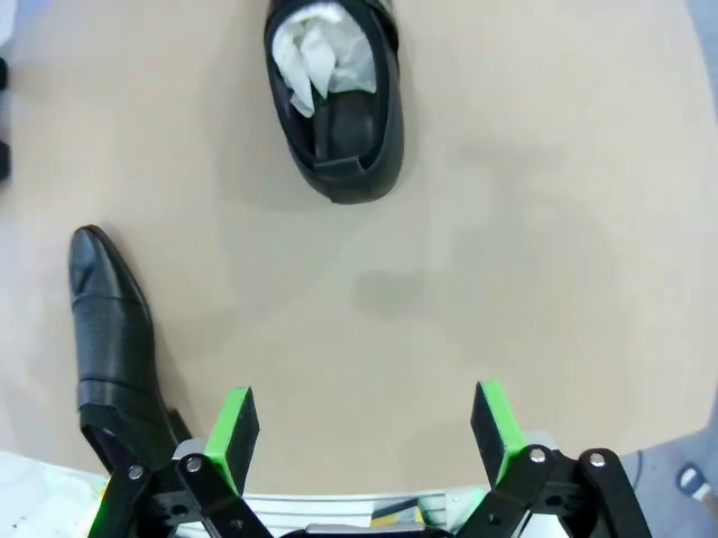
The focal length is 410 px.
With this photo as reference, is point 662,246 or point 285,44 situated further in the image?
point 662,246

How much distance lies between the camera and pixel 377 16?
210mm

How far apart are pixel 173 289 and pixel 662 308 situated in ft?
1.442

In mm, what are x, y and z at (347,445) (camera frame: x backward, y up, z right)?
(-351, -153, -11)

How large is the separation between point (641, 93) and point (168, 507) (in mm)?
395

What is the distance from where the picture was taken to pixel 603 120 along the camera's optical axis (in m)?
0.269

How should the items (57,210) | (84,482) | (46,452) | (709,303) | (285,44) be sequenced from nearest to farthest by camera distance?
(285,44), (709,303), (57,210), (46,452), (84,482)

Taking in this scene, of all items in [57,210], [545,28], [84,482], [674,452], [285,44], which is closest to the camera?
[285,44]

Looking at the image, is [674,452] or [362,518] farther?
[674,452]

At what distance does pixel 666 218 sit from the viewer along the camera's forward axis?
0.902ft

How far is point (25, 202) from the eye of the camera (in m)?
0.352

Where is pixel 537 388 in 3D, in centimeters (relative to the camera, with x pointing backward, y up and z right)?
(-31.8, -9.5, 15.3)

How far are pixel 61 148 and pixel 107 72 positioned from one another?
0.096 meters

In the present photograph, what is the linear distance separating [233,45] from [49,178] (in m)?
0.250

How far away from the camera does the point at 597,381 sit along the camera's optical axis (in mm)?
310

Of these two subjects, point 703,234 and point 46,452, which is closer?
point 703,234

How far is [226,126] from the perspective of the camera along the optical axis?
1.014 feet

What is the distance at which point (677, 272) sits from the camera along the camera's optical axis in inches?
11.09

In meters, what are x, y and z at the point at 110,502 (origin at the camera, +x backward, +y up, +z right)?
(-0.073, -0.053, -0.058)

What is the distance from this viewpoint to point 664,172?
0.879 feet

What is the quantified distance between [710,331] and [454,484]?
0.963 ft

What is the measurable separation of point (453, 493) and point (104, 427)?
43.0cm

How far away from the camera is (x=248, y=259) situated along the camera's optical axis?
0.328 m
